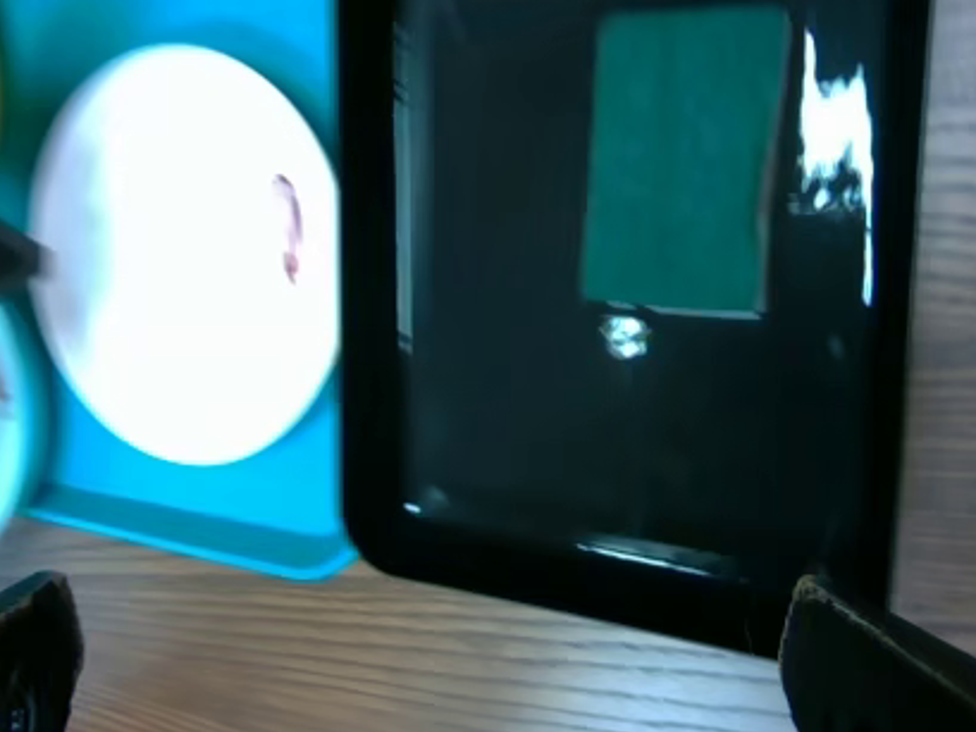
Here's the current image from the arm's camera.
What left-right shift would put the TCP in line with the green sponge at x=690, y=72?
Taken left-right from the claw, the green sponge is located 79mm to the right.
What's the distance between the gripper's fingertips and the glossy black tray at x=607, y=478?
The gap between the jaw tips and the glossy black tray is about 205mm.
Teleop check — nudging the hand 76mm forward, would it still be short of the green sponge?
yes
To have my jaws aim straight at the green sponge, which way in my camera view: up or down?
To be aimed dead at the green sponge, I should move in my camera view up.
